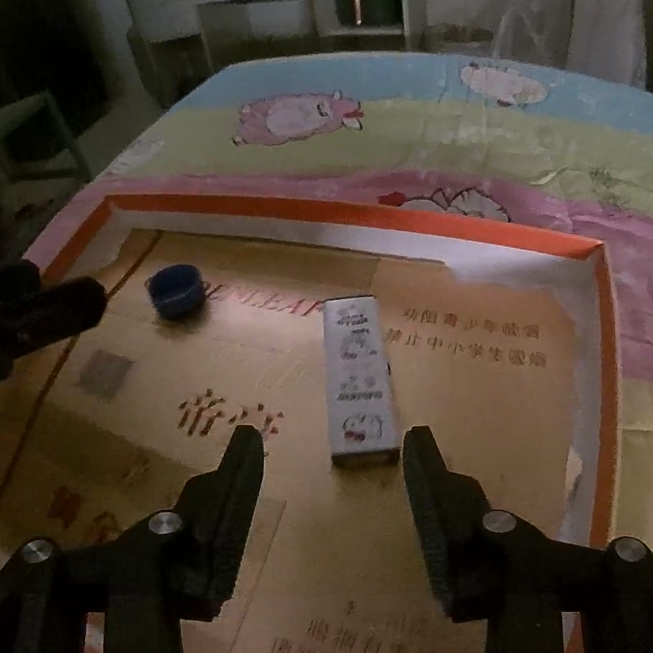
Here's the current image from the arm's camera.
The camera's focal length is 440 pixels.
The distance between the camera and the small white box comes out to 15.8 cm.
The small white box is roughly 2.4 cm across.
